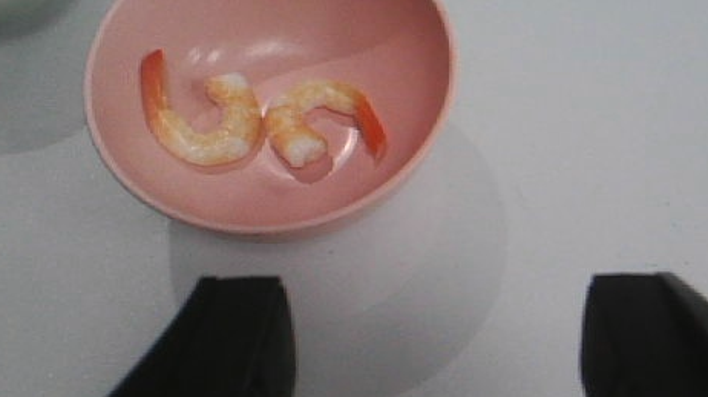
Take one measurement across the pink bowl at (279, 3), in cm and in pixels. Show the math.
Actual size ≈ 13.2 cm
Edge pixels: (90, 60), (451, 97)
Size in pixels = √((451 − 90)² + (97 − 60)²) = 363 px
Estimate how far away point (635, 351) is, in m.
0.094
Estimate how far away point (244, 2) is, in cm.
32.2
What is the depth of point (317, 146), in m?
0.312
